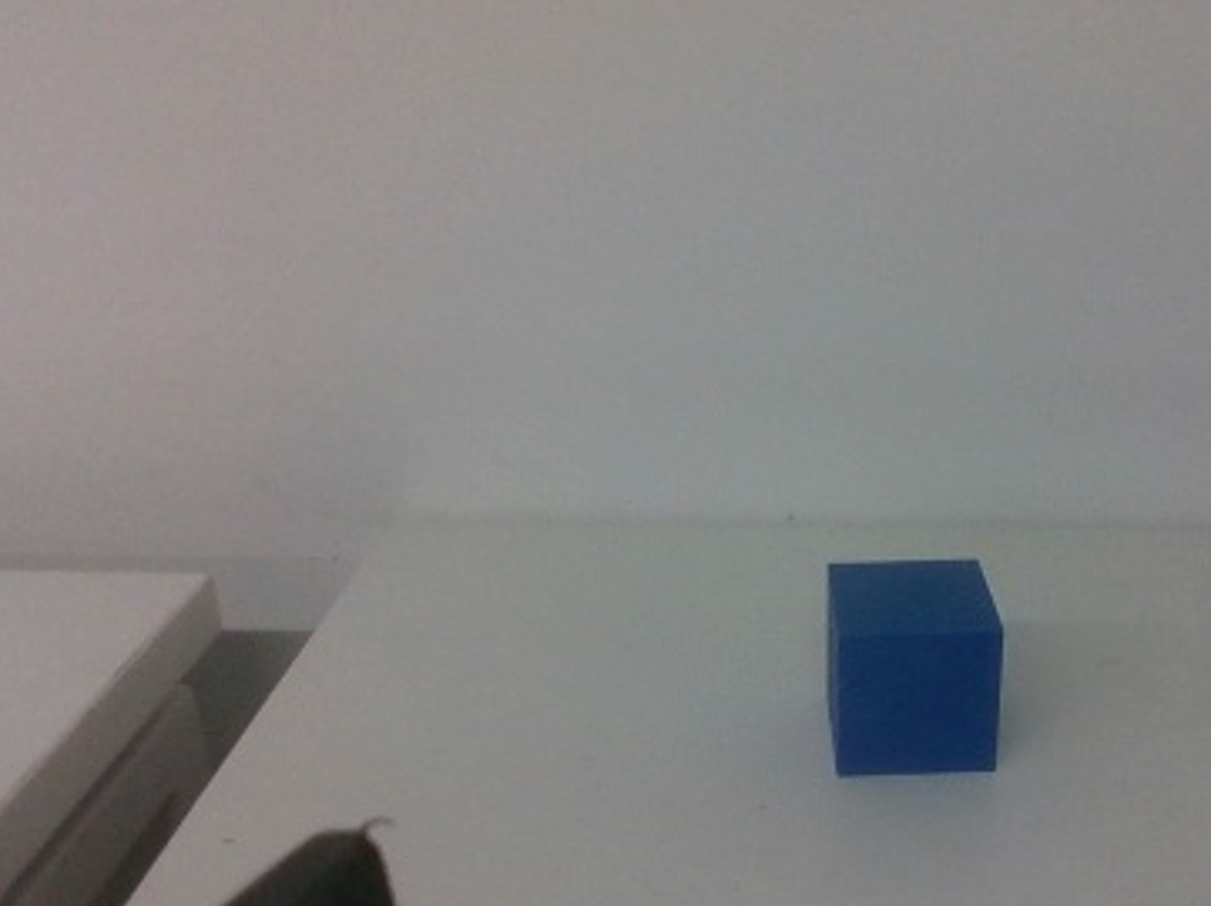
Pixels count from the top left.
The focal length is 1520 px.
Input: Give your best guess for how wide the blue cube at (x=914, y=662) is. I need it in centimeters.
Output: roughly 5.0 centimeters
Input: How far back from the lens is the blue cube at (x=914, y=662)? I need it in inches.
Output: roughly 17.5 inches
